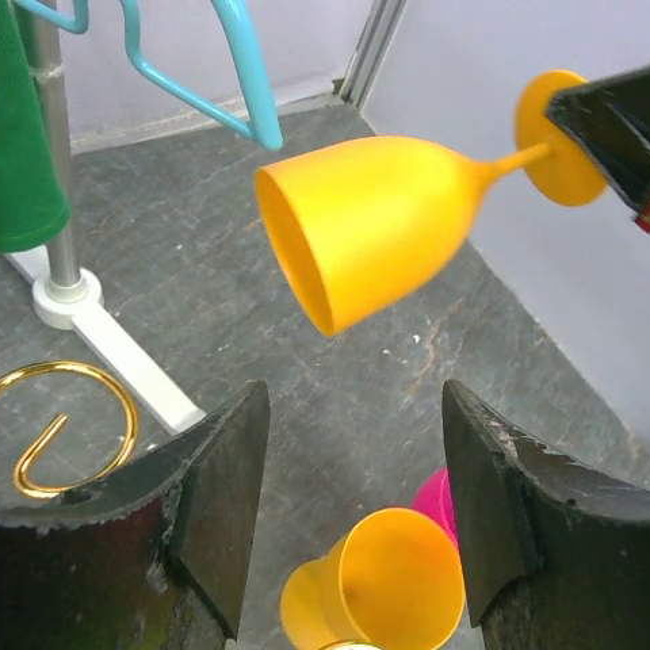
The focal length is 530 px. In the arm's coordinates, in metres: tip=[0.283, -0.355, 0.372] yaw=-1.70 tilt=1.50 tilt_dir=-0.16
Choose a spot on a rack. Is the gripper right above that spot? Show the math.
Rack: at (65, 290)
Where the gripper would land: (201, 587)
Offset right in the picture ~ -0.159 m
Offset up in the picture ~ 0.224 m
Picture right, in the arm's axes = (cos(yaw), sin(yaw)) = (cos(-1.70), sin(-1.70)) = (-0.129, -0.992)
Picture up, in the arm's axes = (-sin(yaw), cos(yaw)) = (0.992, -0.129)
Move = offset right * picture right + offset up * picture up = -0.159 * (-0.129, -0.992) + 0.224 * (0.992, -0.129) = (0.243, 0.129) m
New position = tip + move = (0.283, -0.355) + (0.243, 0.129) = (0.526, -0.226) m
Length of the move = sqrt(0.243**2 + 0.129**2) = 0.275 m
Lined up (within 0.02 m)? 0.275 >= 0.02, so no
